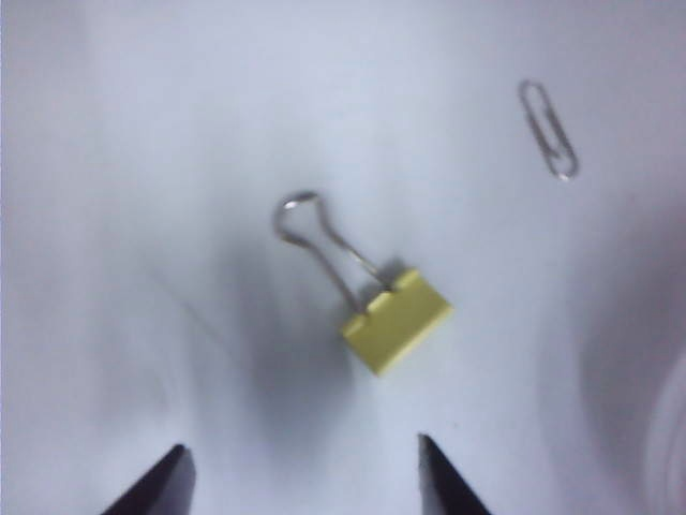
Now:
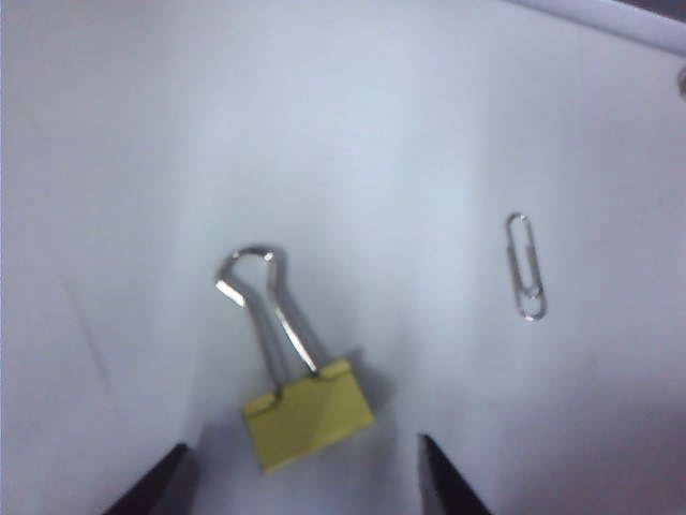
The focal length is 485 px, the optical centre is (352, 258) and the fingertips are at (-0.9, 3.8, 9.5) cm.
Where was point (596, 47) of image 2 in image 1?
out of view
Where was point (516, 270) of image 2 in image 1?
[540, 135]
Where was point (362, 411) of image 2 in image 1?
[442, 305]
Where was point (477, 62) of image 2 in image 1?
out of view
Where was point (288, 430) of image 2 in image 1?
[385, 339]
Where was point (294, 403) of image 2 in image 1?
[382, 316]
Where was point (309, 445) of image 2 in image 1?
[407, 344]
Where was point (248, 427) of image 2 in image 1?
[351, 345]
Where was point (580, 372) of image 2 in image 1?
[622, 213]
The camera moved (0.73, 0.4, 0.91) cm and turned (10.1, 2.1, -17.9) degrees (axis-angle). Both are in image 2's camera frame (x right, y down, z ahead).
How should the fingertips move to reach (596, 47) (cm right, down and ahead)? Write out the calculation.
In image 1: out of view, so can't triangulate
Depth ≈ 14.5 cm
Right of the camera = (x − centre x) × depth ÷ focal length = (596 − 352) × 14.5 ÷ 485 = 7.3 cm
Down from the camera = (y − centre y) × depth ÷ focal length = (47 − 258) × 14.5 ÷ 485 = -6.3 cm
Offset = (right, down, depth) − fingertips = (7.3, -6.3, 14.5) − (-0.9, 3.8, 9.5) = (8.2, -10.1, 5.0) cm
Between the fingers? no
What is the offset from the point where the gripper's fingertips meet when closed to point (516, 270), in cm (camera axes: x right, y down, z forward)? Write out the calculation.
In image 1: (540, 135)
Lens distortion: small
Without the rotation = (540, 135) rotated by (-10.1, -2.1, 17.9) degrees = (532, 281)
Shift in x = 532 − 516 = 16 px
Pixels from centre = 532 − 352 = 180 px
Depth = (focal length × move right − pixels from centre × move ahead) ÷ shift = (485 × 0.73 − 180 × 0.91) ÷ 16 = (354.05 − 163.8) ÷ 16 = 190.25 ÷ 16 = 11.9 cm
Right of the camera = (x − centre x) × depth ÷ focal length = (516 − 352) × 11.9 ÷ 485 = 4.0 cm
Down from the camera = (y − centre y) × depth ÷ focal length = (270 − 258) × 11.9 ÷ 485 = 0.3 cm
Offset = (right, down, depth) − fingertips = (4.0, 0.3, 11.9) − (-0.9, 3.8, 9.5) = (4.9, -3.5, 2.4) cm
Between the fingers? no
